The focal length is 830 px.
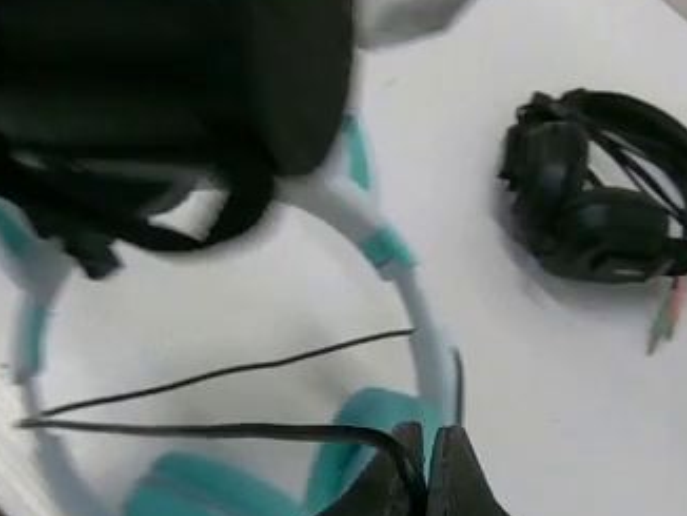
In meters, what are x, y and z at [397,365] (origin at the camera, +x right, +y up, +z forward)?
(0.033, -0.066, 0.502)

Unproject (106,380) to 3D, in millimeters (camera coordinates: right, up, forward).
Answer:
(-128, -67, 467)

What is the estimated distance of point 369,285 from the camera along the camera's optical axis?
532 millimetres

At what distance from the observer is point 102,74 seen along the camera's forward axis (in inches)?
5.66

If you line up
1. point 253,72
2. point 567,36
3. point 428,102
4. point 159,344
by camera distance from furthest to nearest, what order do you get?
point 567,36 > point 428,102 > point 159,344 > point 253,72

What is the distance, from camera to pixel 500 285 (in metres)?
0.550

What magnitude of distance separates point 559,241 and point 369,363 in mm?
145

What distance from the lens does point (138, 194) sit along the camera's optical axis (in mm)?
239

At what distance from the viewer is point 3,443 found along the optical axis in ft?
1.443

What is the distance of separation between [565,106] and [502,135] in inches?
2.31

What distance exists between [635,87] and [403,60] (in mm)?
205

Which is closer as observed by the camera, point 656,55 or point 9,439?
point 9,439

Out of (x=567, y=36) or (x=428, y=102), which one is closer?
(x=428, y=102)

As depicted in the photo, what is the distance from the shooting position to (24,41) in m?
0.145

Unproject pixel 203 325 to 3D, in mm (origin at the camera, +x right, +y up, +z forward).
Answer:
(-80, -40, 496)

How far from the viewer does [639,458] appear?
494 millimetres

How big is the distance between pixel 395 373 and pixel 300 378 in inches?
2.26

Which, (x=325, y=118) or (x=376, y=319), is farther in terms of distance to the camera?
(x=376, y=319)

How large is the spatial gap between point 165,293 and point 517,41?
1.224ft

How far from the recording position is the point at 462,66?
2.180 ft

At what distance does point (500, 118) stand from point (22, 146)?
0.514 meters

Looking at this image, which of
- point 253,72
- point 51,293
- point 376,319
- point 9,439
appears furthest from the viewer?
point 376,319

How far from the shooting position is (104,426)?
1.484 ft
